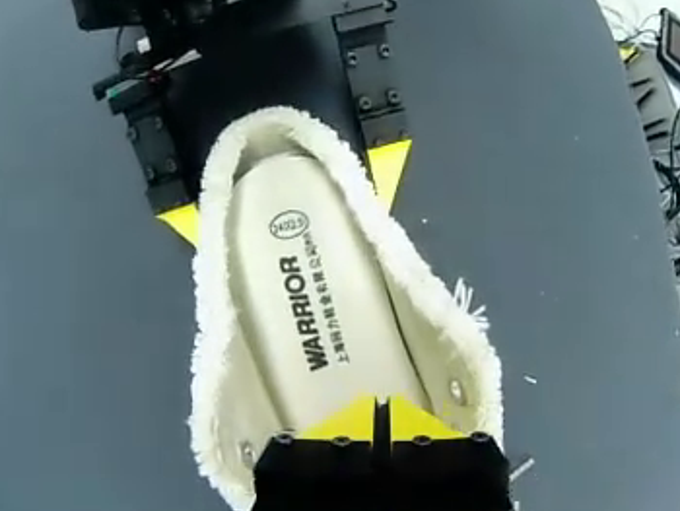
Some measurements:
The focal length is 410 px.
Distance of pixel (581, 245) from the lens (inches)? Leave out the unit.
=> 7.8
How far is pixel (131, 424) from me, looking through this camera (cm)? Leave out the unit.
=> 19.9
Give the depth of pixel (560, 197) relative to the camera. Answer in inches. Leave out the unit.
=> 7.9
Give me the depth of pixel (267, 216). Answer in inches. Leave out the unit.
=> 6.9
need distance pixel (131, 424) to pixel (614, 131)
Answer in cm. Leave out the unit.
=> 33.5
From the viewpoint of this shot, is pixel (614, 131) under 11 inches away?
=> yes
